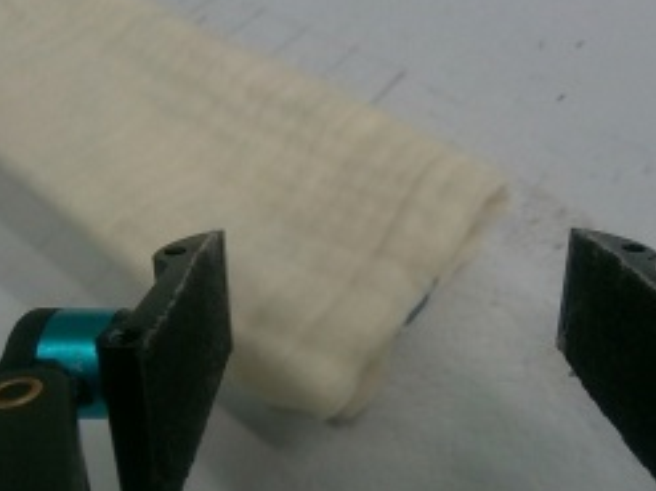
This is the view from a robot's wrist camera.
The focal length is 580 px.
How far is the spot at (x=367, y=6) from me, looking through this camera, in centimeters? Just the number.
20.3
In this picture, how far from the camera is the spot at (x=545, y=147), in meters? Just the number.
0.163
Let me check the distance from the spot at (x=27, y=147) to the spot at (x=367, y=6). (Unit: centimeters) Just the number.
12.3
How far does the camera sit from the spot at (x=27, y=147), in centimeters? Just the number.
13.9
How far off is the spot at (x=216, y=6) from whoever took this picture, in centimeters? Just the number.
20.4
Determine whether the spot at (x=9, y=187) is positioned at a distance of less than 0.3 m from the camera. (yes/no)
yes
